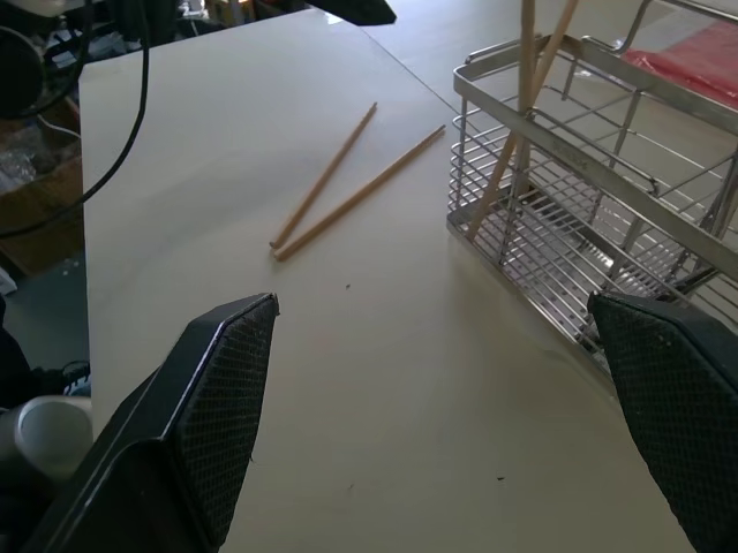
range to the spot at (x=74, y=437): 42.8 centimetres
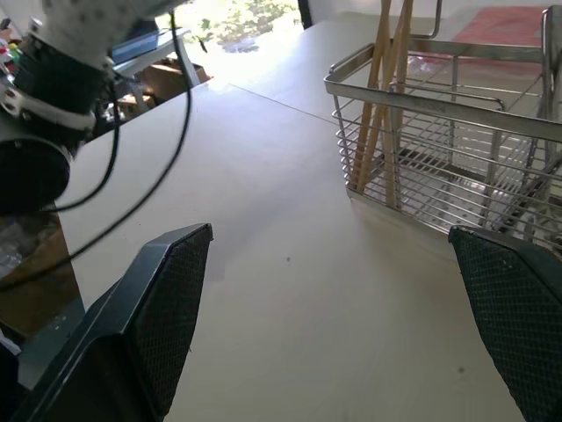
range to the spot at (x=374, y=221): 33.1 centimetres
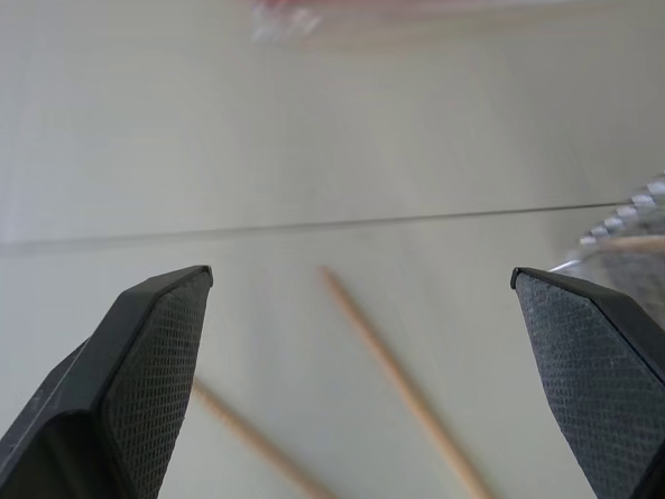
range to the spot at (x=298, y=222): 24.2 centimetres
